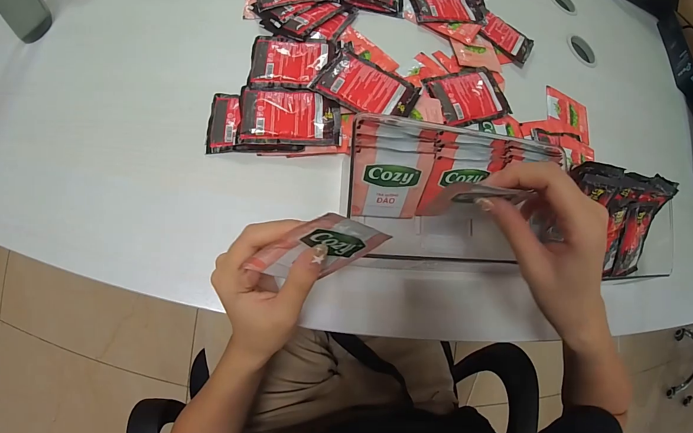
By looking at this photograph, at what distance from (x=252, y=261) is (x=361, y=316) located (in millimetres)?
124

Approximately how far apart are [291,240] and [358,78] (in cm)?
21.0

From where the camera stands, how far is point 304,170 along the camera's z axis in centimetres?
32.9

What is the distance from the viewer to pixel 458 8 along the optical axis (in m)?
0.407

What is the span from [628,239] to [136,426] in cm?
65.6

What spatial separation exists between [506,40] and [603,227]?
1.127 ft

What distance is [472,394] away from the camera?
1.018m

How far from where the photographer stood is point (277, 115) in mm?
323

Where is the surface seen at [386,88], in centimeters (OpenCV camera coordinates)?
(4.2, -12.5, 34.3)

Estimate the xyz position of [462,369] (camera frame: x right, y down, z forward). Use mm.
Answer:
(211, 271, 583)

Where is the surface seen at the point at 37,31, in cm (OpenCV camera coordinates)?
(-42.4, -25.4, 31.5)

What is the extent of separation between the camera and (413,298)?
315 millimetres

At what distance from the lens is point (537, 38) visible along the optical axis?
0.714 m

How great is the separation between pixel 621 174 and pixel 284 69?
1.188 ft

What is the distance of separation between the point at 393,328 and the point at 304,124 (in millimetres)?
199

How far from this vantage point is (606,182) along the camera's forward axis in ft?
0.937

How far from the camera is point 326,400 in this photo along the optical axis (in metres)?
0.427

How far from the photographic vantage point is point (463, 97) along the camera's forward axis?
0.365 m
